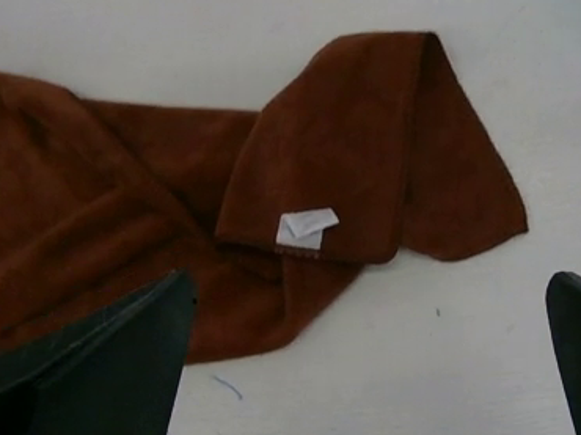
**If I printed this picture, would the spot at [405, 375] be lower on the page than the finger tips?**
yes

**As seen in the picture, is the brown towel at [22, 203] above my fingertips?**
yes

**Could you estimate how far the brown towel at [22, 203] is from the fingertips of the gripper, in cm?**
32.8 centimetres

